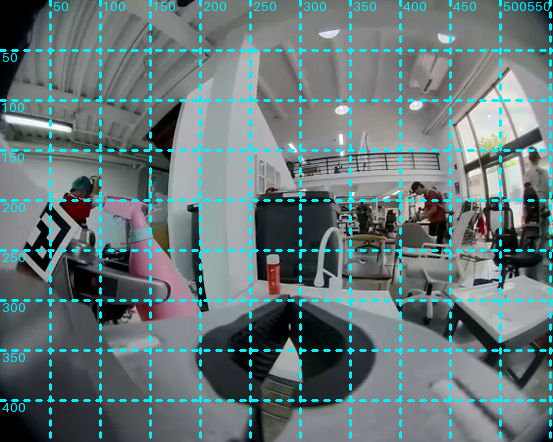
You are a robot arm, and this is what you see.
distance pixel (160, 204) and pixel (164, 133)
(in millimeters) Roughly 1199 millimetres
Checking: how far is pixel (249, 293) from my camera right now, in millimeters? Roughly 709 millimetres
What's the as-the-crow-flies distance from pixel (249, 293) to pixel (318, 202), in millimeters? Roughly 647 millimetres
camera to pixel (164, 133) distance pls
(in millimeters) Roughly 1902 millimetres
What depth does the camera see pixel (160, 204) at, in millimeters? Roughly 1822 millimetres
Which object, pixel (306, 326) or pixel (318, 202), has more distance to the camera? Pixel (318, 202)
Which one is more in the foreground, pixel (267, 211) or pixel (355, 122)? Pixel (267, 211)
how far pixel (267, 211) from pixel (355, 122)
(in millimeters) Roughly 6096 millimetres
